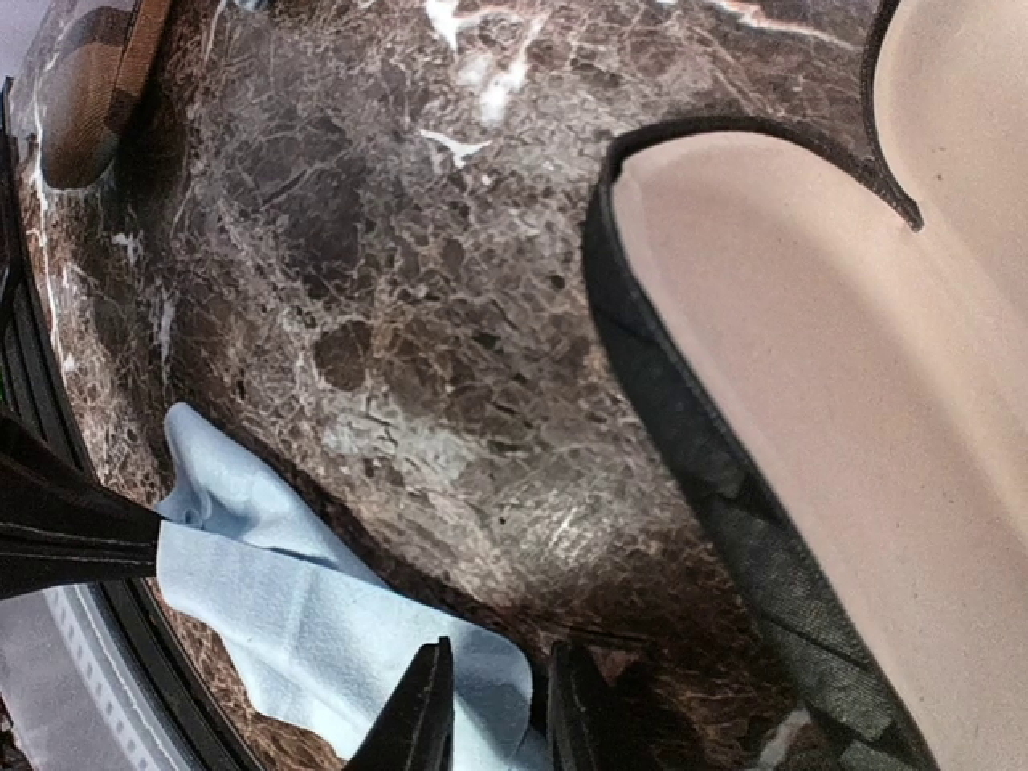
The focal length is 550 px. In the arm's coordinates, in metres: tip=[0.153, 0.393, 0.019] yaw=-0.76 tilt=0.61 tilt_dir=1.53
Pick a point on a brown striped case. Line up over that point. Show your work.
Brown striped case: at (97, 81)
Where the gripper would land: (509, 657)
Gap right in the picture ≈ -0.143 m
Gap up in the picture ≈ 0.158 m
Picture right, in the arm's axes = (cos(yaw), sin(yaw)) = (cos(-0.76), sin(-0.76)) = (0.725, -0.689)
Picture up, in the arm's axes = (-sin(yaw), cos(yaw)) = (0.689, 0.725)
Move = gap right × picture right + gap up × picture up = -0.143 × (0.725, -0.689) + 0.158 × (0.689, 0.725) = (0.005, 0.213) m
Goal = tip + move = (0.153, 0.393) + (0.005, 0.213) = (0.158, 0.606) m
Length of the move = √(0.005² + 0.213²) = 0.213 m
Already lined up (within 0.02 m)? 0.213 ≥ 0.02, so no
